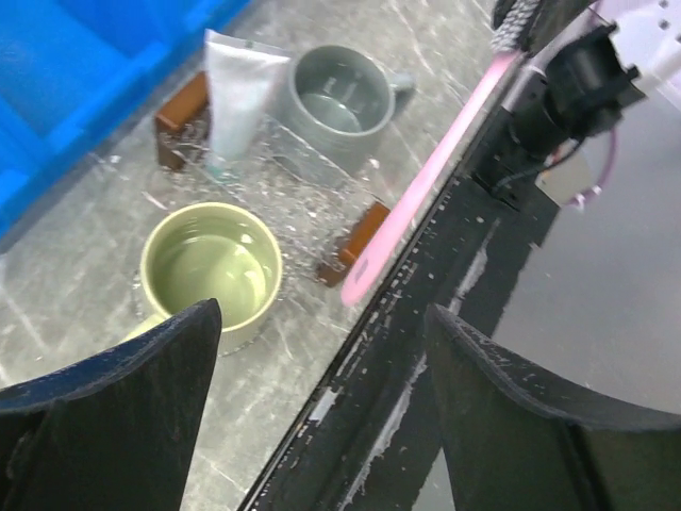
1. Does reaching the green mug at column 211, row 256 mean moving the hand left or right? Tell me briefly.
I'd say left.
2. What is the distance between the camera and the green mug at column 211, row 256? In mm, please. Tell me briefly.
Around 391 mm.
